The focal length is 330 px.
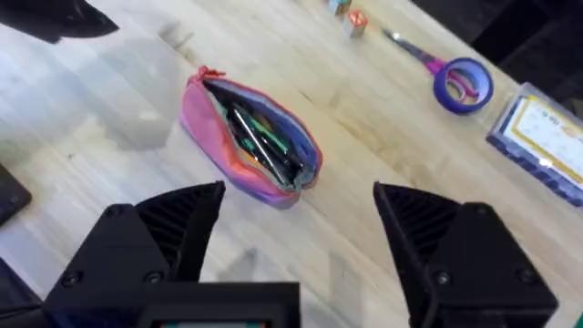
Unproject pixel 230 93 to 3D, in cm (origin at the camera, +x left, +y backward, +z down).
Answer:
(8.7, -44.2, -8.7)

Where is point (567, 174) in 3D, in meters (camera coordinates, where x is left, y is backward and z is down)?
(-0.436, -0.535, 0.025)

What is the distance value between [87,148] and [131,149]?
5.9cm

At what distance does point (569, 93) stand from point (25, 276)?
235.4 centimetres

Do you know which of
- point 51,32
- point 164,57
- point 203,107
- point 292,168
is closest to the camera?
point 51,32

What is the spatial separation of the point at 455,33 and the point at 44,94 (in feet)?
6.349

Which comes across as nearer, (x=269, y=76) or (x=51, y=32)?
(x=51, y=32)

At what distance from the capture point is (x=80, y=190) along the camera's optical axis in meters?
0.453

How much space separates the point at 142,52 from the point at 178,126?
0.469 ft

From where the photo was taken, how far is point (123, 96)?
19.88 inches

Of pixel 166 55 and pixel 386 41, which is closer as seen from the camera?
pixel 166 55

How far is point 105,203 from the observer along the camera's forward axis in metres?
0.452

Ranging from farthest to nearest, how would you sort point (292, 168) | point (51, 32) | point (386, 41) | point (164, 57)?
point (386, 41) > point (164, 57) > point (292, 168) > point (51, 32)

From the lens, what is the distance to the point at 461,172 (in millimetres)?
550

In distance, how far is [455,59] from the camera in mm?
579

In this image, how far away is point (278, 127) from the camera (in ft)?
1.542

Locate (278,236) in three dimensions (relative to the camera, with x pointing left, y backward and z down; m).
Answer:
(0.024, -0.473, 0.110)

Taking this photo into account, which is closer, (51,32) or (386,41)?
(51,32)

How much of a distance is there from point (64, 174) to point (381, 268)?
46.2 centimetres

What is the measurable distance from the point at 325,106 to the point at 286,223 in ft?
0.671

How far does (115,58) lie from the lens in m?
0.523

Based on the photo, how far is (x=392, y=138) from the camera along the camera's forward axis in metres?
0.552

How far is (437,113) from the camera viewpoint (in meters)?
0.581
